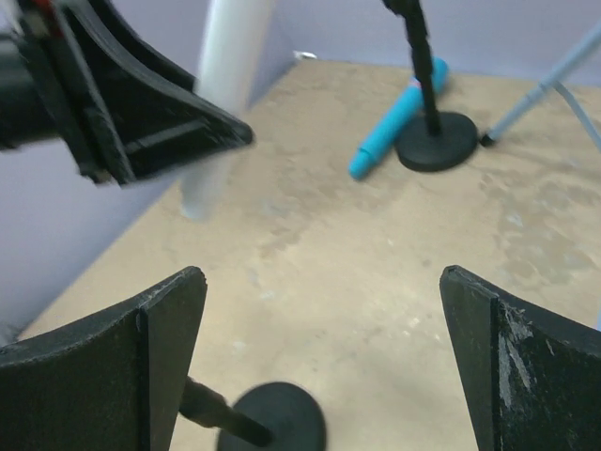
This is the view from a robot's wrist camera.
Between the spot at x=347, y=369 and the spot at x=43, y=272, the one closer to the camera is the spot at x=347, y=369.
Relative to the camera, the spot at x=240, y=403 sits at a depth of 16 inches.
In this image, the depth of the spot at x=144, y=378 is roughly 4 inches.
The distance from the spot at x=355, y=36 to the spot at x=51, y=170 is 22 inches.
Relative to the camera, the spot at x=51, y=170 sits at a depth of 25 inches.
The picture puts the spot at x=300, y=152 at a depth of 26 inches.
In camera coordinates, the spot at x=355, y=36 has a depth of 29 inches.
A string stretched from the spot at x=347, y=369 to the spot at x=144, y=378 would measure 13 inches.
